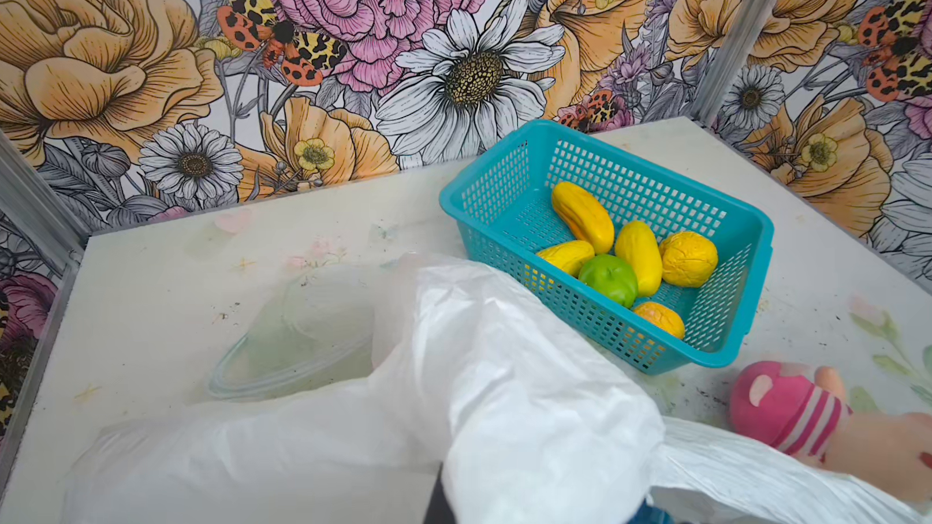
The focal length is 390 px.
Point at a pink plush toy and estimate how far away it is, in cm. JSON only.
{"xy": [906, 453], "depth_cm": 32.8}
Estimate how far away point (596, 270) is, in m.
0.47
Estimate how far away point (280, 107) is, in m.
0.57
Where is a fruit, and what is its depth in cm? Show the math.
Location: (637, 244)
Opposite edges: (624, 226), (658, 287)
Size in the image = sqrt((658 - 624)**2 + (287 - 226)**2) = 70 px
True size ~ 9.2 cm
Depth = focal length * true size / size in the image = 390 * 9.2 / 70 = 51.3 cm
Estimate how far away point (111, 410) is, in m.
0.41
